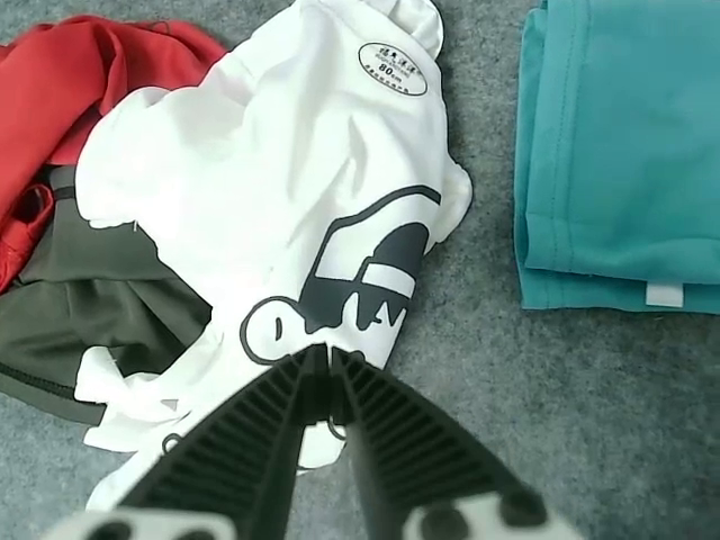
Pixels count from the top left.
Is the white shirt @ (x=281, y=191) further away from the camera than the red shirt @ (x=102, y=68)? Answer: no
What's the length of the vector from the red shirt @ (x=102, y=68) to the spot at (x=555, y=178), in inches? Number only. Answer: 8.6
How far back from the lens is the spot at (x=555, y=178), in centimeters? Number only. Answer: 22.6
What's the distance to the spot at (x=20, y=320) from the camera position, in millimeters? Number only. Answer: 254
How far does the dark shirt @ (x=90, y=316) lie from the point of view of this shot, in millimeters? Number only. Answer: 241
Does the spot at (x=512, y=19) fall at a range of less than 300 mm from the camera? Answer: yes
